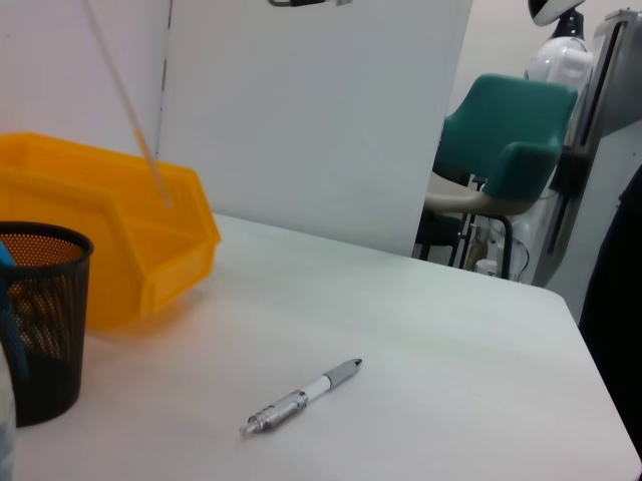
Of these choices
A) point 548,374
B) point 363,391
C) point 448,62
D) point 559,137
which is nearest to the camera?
point 363,391

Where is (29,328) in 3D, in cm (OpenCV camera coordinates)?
(-16.2, 4.9, 35.1)

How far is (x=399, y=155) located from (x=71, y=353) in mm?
576

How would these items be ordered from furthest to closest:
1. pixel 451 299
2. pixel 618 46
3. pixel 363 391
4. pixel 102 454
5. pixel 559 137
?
pixel 618 46 → pixel 559 137 → pixel 451 299 → pixel 363 391 → pixel 102 454

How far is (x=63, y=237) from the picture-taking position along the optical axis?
0.405m

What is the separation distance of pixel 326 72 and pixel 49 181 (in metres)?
0.479

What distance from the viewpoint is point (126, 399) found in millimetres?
414

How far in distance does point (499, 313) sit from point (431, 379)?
0.714ft

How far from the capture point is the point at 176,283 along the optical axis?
1.683ft

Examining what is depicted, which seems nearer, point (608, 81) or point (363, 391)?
point (363, 391)

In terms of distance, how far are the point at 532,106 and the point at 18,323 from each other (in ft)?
5.063

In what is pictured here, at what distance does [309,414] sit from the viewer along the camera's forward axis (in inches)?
17.05

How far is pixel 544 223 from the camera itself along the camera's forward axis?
6.812ft

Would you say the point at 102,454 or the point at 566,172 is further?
the point at 566,172

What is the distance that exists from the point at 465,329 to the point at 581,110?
1.586 m

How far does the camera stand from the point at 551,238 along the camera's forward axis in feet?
6.800

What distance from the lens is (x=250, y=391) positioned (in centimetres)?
44.9

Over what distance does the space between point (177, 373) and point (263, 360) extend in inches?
2.90

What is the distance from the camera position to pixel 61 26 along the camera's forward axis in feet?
2.109

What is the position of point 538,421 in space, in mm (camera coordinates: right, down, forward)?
(176, 140, 482)

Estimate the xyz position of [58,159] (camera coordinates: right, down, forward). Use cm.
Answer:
(-24.7, -8.1, 59.8)

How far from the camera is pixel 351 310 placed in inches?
24.91

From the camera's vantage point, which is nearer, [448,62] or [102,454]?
[102,454]
